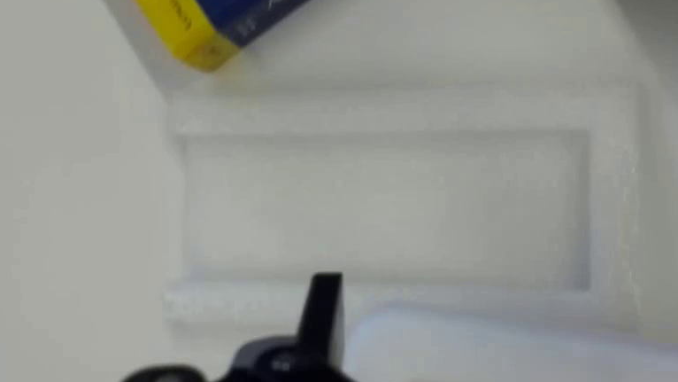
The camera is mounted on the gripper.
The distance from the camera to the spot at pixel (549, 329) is 12.3 in.
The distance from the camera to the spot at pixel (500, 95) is 12.9 in.
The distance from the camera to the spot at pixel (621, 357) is 12.0 in.
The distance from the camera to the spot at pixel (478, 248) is 12.8 in.
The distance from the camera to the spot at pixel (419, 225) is 13.1 in.
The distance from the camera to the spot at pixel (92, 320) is 14.5 in.
